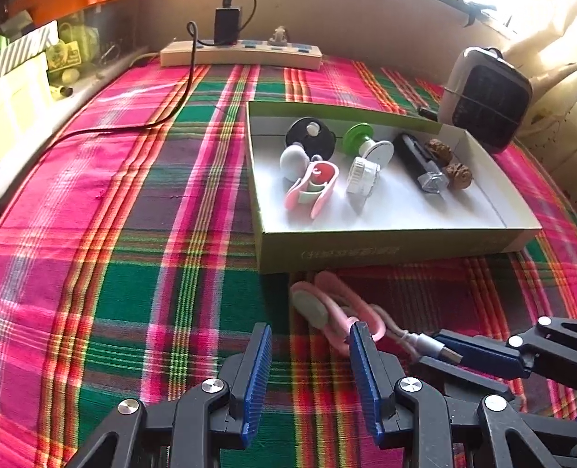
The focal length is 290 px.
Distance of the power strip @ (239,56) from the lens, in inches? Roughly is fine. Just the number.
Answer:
15
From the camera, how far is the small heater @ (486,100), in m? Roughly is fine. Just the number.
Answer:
0.27
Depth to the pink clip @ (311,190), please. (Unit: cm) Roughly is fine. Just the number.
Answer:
19
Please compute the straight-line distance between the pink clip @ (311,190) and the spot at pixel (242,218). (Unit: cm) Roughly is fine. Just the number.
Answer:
5
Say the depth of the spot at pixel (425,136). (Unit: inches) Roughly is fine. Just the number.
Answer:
10
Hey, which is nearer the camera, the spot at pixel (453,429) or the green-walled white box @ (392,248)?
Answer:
spot at pixel (453,429)
